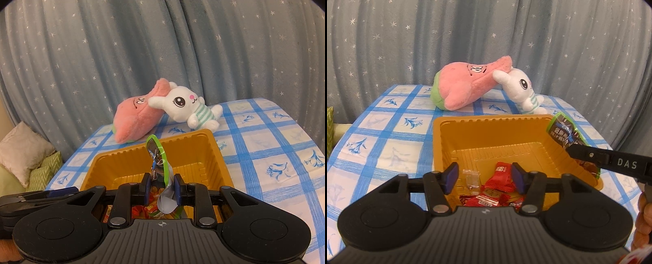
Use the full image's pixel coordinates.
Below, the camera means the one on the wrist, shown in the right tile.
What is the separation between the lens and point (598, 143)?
40.4 cm

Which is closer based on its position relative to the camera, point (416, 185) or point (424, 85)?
point (416, 185)

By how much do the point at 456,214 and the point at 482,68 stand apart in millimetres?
398

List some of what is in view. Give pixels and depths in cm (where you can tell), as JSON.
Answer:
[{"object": "counter", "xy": [388, 130], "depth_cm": 31.7}, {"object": "white bunny plush", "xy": [522, 89], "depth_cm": 37.5}, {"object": "orange plastic tray", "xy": [449, 140], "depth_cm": 28.4}, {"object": "grey-blue curtain", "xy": [550, 40], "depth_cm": 49.9}, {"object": "small clear wrapper", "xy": [471, 178]}, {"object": "pink plush toy", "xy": [465, 89], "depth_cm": 36.0}]

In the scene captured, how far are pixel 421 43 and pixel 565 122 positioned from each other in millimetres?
591

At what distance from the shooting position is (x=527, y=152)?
327mm

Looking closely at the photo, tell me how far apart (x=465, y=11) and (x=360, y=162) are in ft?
2.10

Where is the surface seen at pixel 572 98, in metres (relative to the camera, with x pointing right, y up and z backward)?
(0.494, 0.167, -0.748)

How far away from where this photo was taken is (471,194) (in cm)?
22.9

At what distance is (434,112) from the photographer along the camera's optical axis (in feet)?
1.34

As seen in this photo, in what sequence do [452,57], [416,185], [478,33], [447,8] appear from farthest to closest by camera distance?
[452,57]
[478,33]
[447,8]
[416,185]

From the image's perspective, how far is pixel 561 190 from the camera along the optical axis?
0.254 feet

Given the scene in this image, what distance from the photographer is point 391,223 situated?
1.71 inches

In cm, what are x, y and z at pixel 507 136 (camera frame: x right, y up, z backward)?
(4.7, -1.7, -32.4)

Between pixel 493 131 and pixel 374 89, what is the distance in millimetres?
654

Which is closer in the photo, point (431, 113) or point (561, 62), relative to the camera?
point (431, 113)

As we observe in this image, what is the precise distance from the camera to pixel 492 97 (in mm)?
543

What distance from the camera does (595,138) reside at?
0.42 m
